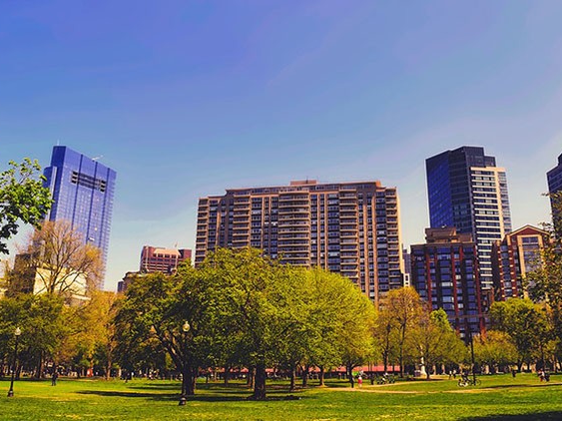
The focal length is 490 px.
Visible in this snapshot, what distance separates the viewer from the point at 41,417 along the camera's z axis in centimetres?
2446

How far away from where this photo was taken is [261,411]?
92.4 feet

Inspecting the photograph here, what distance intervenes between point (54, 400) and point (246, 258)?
18506 millimetres

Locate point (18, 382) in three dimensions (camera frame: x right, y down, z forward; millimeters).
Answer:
(-33924, 22332, 65696)

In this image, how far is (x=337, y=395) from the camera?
1782 inches

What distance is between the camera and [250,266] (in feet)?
146

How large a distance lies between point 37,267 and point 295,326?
5563 centimetres

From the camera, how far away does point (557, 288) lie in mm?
20023

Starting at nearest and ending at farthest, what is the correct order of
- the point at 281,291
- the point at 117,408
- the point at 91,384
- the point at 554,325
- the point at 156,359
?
the point at 554,325, the point at 117,408, the point at 281,291, the point at 156,359, the point at 91,384

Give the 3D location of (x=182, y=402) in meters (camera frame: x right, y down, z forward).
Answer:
(-6.59, 12.89, 33.29)

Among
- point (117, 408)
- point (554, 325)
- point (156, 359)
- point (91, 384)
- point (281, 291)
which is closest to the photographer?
point (554, 325)

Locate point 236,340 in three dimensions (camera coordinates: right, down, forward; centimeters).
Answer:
(-353, 1034, 3911)

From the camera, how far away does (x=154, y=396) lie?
4610cm

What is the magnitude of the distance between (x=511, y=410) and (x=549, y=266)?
9.37 meters

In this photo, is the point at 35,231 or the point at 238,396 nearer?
the point at 238,396

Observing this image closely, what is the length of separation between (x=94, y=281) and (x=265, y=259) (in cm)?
4029

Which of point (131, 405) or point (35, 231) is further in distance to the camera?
point (35, 231)

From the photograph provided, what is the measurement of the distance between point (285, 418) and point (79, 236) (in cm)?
5849

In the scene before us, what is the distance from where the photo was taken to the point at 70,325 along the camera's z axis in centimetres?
7679

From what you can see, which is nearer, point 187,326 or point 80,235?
point 187,326

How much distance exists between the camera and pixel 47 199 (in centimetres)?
2975

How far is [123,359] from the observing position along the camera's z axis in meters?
50.5

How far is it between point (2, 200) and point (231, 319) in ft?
62.4
